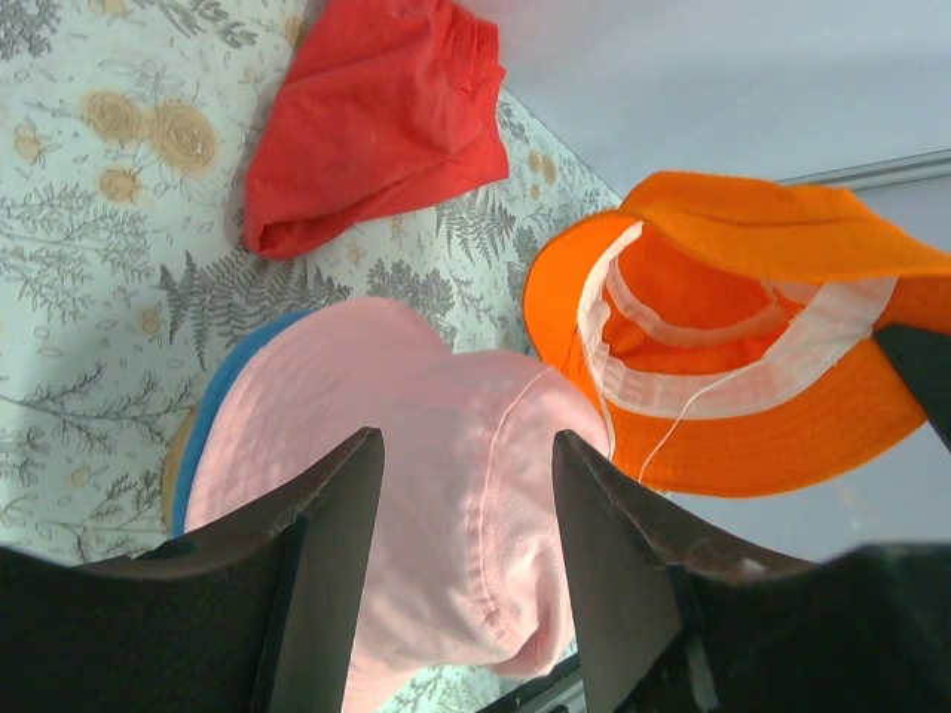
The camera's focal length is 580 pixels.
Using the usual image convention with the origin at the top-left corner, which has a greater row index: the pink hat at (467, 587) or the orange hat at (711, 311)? the pink hat
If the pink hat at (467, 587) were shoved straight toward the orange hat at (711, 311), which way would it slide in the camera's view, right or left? right
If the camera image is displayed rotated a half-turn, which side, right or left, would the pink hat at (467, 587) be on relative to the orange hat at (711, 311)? right
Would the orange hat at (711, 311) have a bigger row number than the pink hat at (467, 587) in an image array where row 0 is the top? no
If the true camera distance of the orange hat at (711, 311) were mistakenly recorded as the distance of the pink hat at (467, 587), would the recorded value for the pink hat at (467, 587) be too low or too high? too high
